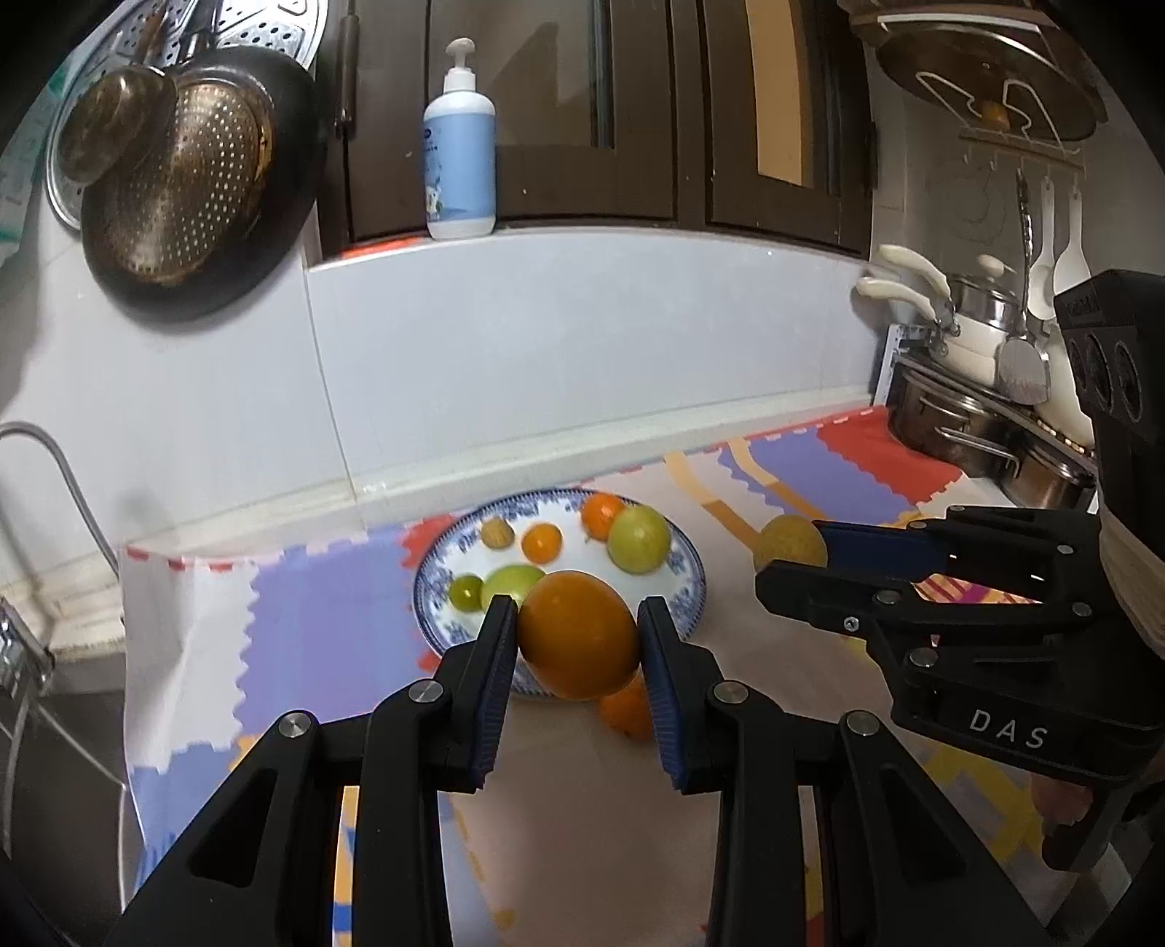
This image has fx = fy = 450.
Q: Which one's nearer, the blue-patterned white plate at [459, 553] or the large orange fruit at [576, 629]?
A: That's the large orange fruit.
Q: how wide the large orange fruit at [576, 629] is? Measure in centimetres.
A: Somewhere near 2.9 cm.
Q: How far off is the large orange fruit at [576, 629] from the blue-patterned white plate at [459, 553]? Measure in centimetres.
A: 27.3 cm
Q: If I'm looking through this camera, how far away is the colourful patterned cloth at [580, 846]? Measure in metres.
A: It's 0.176 m away.
